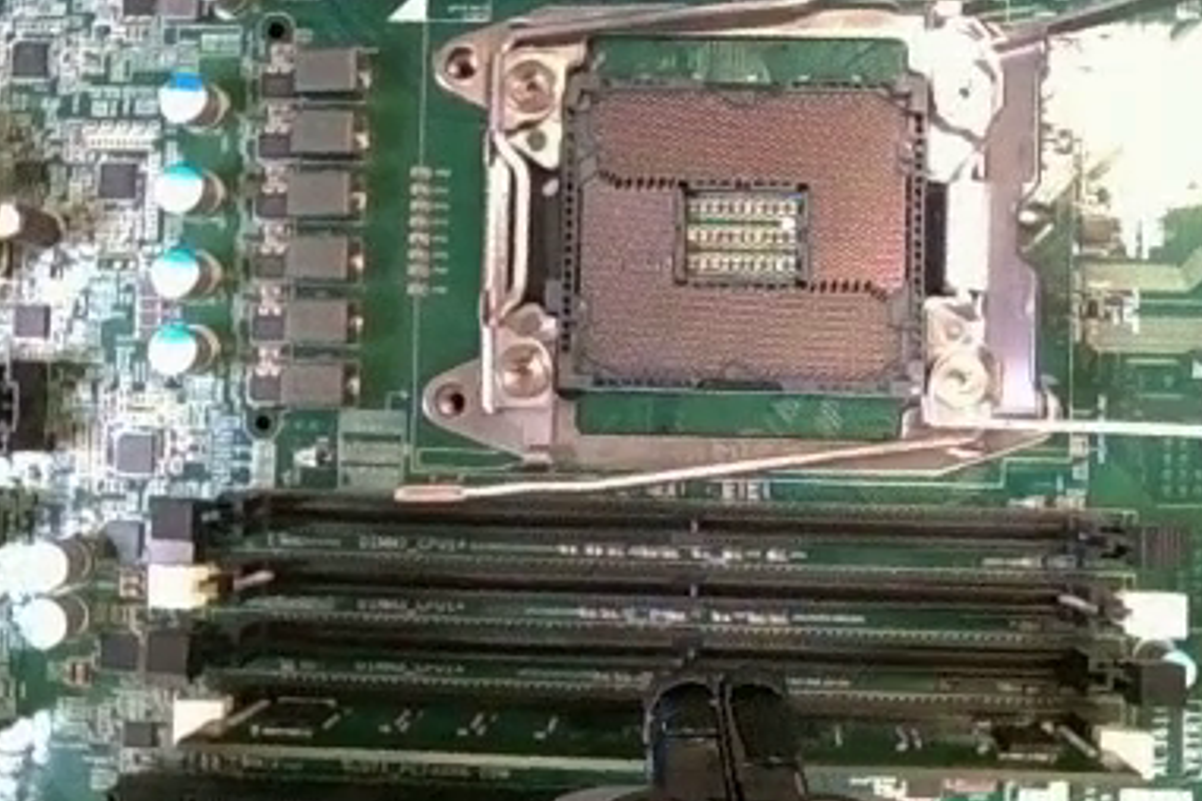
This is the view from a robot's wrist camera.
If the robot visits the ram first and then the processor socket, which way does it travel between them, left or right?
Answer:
right
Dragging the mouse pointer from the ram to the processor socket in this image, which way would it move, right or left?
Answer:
right
